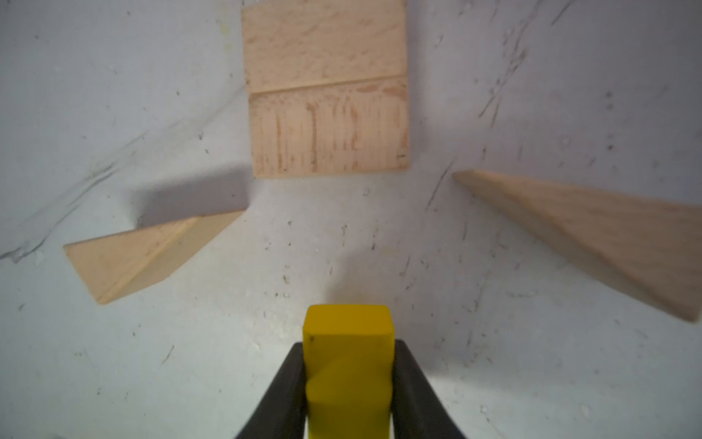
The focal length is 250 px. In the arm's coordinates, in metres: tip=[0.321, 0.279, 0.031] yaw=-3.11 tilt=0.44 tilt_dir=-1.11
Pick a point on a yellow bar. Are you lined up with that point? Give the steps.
Yellow bar: pixel (347, 326)
Going straight down, the gripper lands at: (348, 356)
Offset right in the picture ≈ 0.003 m
Offset up in the picture ≈ 0.018 m
Picture right, in the arm's axes = (cos(yaw), sin(yaw)) = (cos(-3.11), sin(-3.11)) = (-1.000, -0.032)
Picture up, in the arm's axes = (-sin(yaw), cos(yaw)) = (0.032, -1.000)
Move = offset right · picture right + offset up · picture up = 0.003 · (-1.000, -0.032) + 0.018 · (0.032, -1.000) = (-0.002, -0.018) m
Goal = tip + move = (0.321, 0.279) + (-0.002, -0.018) = (0.319, 0.261) m
Distance to move = √((-0.002)² + (-0.018)²) = 0.018 m
Lined up (within 0.02 m)? 0.018 < 0.02, so yes
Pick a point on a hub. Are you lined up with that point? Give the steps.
Hub: pixel (328, 91)
Going straight down, the gripper lands at: (348, 356)
Offset right in the picture ≈ -0.007 m
Offset up in the picture ≈ 0.093 m
Picture right, in the arm's axes = (cos(yaw), sin(yaw)) = (cos(-3.11), sin(-3.11)) = (-1.000, -0.032)
Picture up, in the arm's axes = (-sin(yaw), cos(yaw)) = (0.032, -1.000)
Move = offset right · picture right + offset up · picture up = -0.007 · (-1.000, -0.032) + 0.093 · (0.032, -1.000) = (0.010, -0.093) m
Goal = tip + move = (0.321, 0.279) + (0.010, -0.093) = (0.331, 0.186) m
Distance to move = √(0.010² + (-0.093)²) = 0.094 m
Lined up (within 0.02 m)? 0.094 ≥ 0.02, so no
